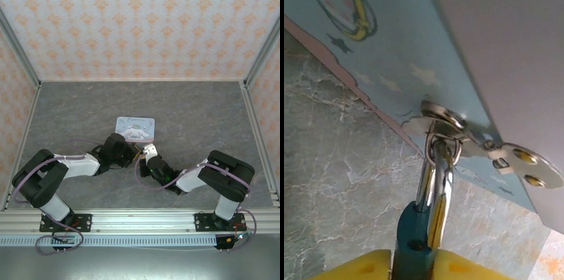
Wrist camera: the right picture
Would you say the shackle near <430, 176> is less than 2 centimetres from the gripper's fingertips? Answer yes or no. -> No
